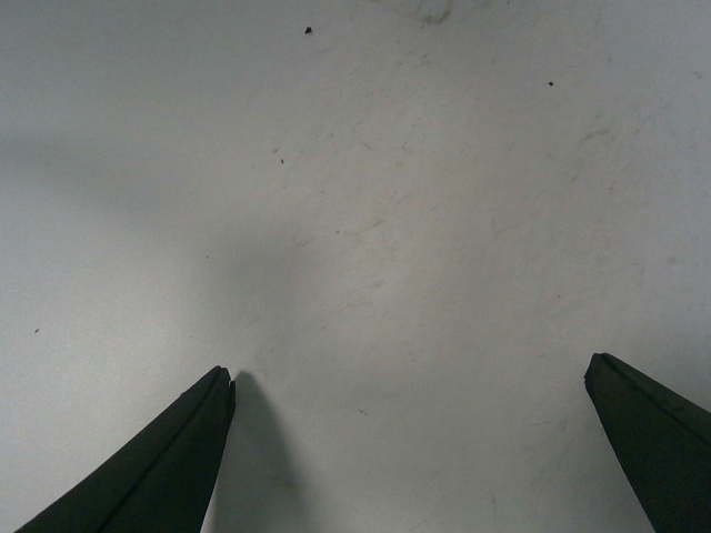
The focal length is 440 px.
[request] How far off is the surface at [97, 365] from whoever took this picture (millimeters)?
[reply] Roughly 108 millimeters from the viewpoint.
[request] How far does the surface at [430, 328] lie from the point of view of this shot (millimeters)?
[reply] 106 millimeters or so.
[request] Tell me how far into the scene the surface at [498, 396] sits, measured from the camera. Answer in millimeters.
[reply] I'd say 102 millimeters.
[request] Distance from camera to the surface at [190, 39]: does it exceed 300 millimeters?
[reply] no
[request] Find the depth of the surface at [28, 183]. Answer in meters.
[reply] It's 0.121 meters away.
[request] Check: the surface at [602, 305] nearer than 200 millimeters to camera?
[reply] yes
